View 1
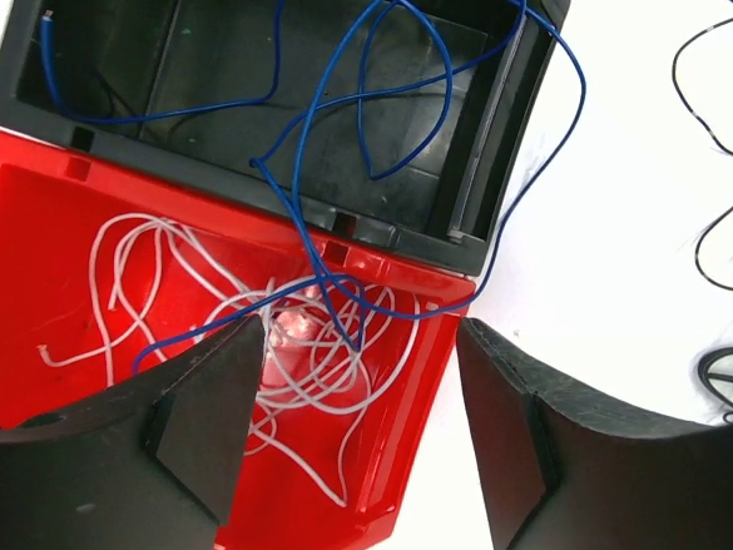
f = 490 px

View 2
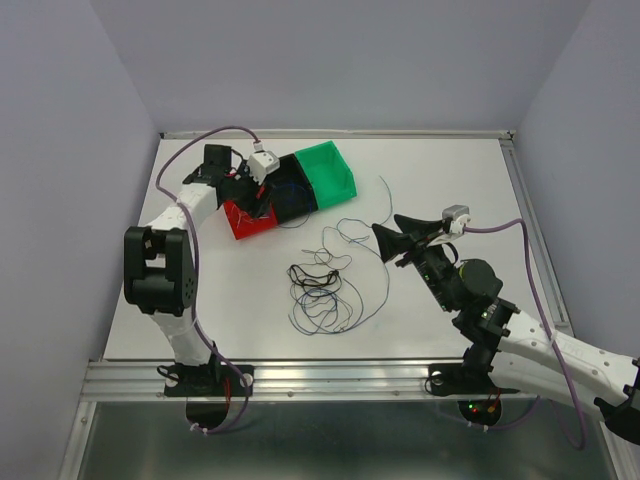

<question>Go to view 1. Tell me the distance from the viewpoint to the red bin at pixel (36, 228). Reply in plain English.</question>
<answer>It's roughly 18.8 centimetres from the lens.</answer>
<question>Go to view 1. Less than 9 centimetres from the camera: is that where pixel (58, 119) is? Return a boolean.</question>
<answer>false</answer>
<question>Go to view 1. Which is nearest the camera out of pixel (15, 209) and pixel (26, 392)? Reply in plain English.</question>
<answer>Looks like pixel (15, 209).</answer>
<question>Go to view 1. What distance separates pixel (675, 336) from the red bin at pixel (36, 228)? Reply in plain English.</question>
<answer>roughly 28.0 centimetres</answer>
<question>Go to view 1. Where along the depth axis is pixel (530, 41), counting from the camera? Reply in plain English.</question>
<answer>Estimated at 18.5 centimetres.</answer>
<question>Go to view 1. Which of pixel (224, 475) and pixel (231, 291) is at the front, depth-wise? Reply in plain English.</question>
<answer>Pixel (224, 475) is closer.</answer>
